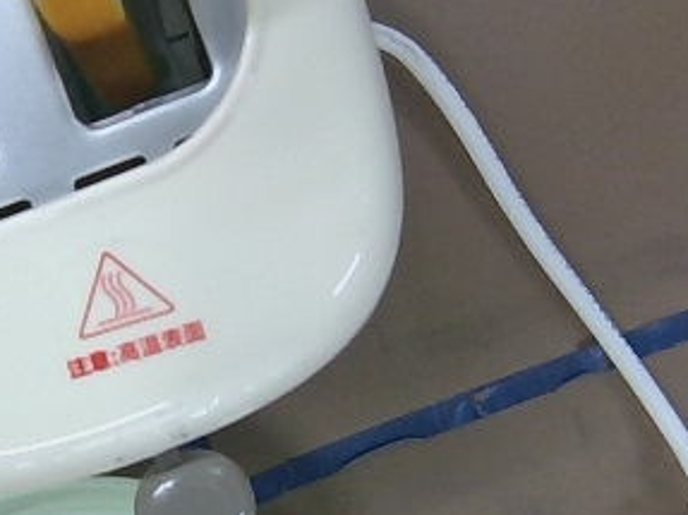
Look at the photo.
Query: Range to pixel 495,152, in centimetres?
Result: The camera is 36.3cm from pixel 495,152.
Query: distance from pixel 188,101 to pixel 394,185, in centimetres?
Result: About 3.9cm, straight-line.
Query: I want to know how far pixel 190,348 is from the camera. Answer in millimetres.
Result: Its depth is about 193mm.
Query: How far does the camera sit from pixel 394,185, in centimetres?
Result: Somewhere near 20.3cm.
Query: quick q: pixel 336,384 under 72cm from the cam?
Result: Yes.
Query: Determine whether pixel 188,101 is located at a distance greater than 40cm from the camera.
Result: No.
